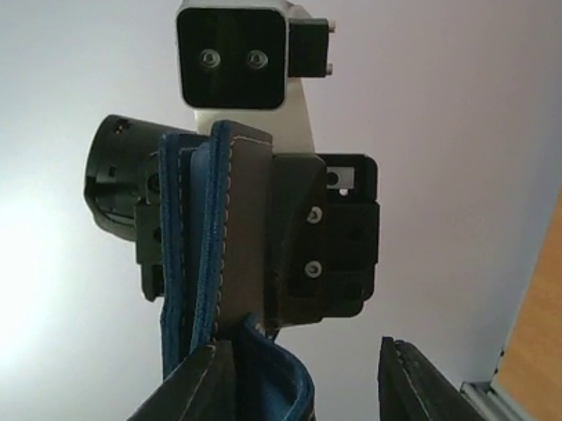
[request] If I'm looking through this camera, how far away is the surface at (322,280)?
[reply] approx. 8.7 inches
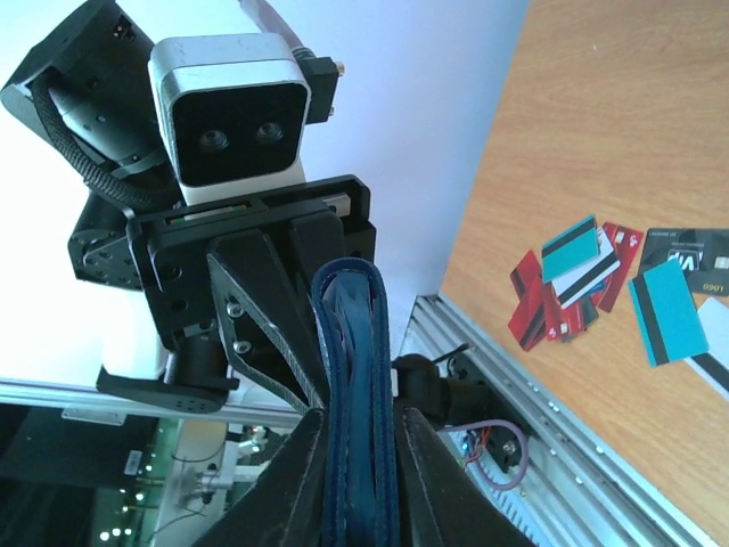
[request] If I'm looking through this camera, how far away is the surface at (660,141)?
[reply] approx. 16.7 inches
